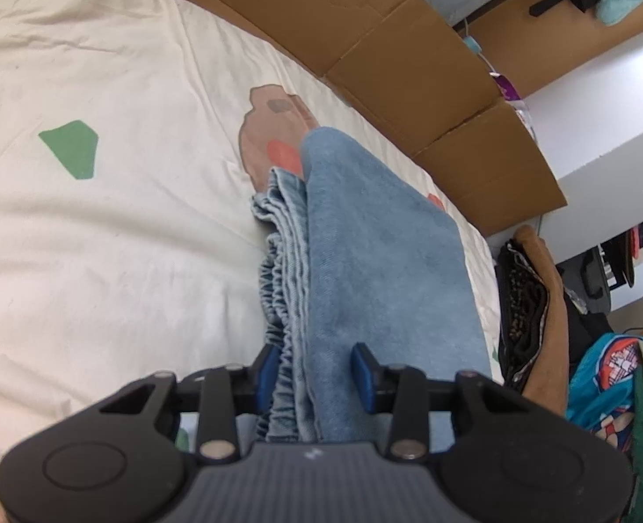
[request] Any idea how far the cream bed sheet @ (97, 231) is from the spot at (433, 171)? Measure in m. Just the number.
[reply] 0.537
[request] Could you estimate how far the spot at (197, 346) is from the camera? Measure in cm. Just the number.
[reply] 17.9
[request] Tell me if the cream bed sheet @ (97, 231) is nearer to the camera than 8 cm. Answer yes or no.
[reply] No
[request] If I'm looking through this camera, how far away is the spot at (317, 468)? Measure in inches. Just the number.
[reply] 2.2
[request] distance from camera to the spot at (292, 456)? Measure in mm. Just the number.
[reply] 58
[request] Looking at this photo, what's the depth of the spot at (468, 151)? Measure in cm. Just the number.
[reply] 50.4
